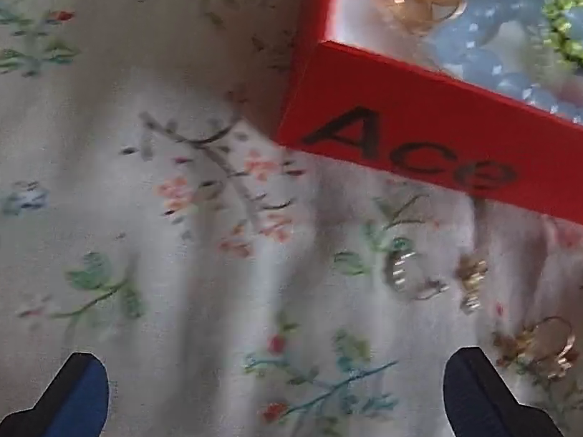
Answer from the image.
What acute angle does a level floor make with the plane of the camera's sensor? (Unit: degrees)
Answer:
about 25°
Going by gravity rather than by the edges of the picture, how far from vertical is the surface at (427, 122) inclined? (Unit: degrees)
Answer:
about 2°
